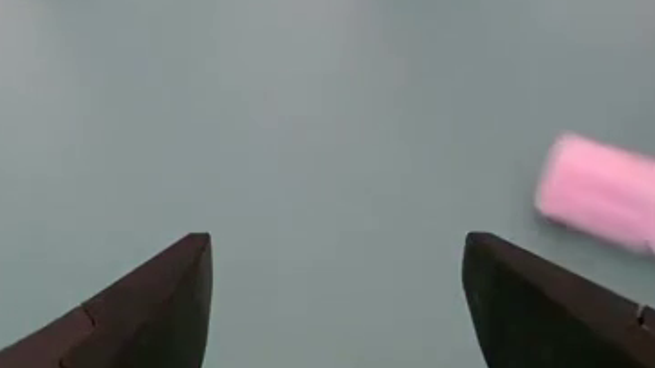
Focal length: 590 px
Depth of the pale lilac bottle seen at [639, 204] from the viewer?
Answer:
About 22.2 cm.
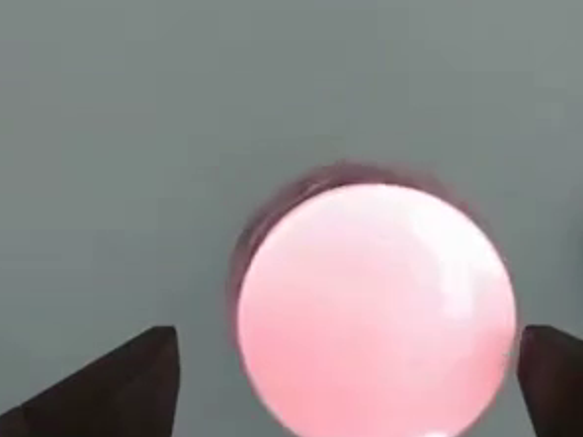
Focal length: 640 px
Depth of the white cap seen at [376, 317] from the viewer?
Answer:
About 9.0 cm.
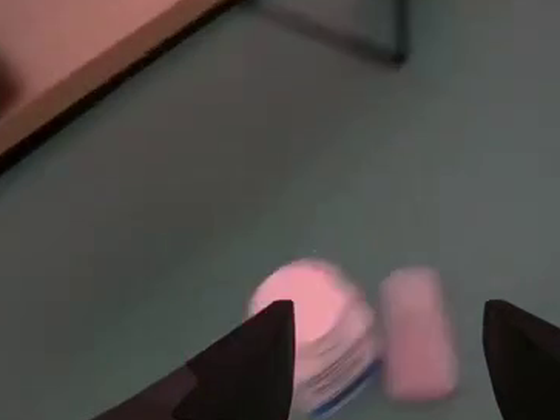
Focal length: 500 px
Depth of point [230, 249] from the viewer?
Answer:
About 34.3 cm.
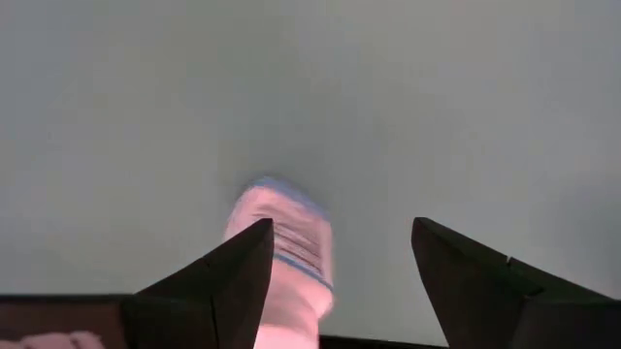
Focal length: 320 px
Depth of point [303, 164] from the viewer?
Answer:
About 17.9 cm.
